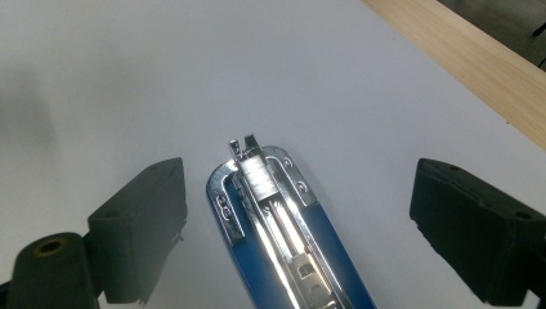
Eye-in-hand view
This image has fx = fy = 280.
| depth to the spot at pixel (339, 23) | 26 centimeters |
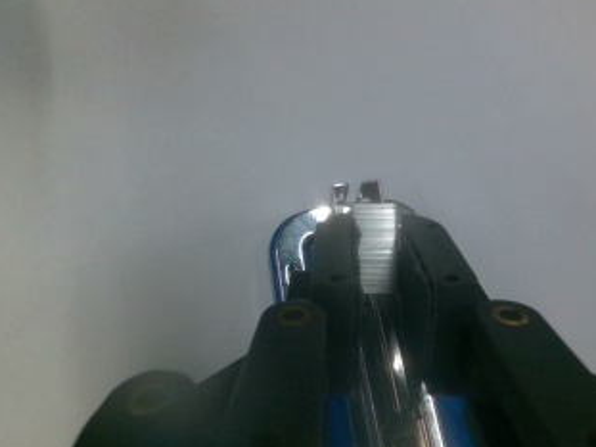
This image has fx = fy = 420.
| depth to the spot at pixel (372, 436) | 9 centimeters |
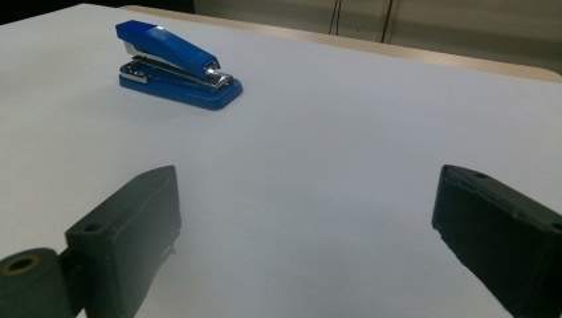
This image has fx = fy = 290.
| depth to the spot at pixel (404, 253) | 16 centimeters |
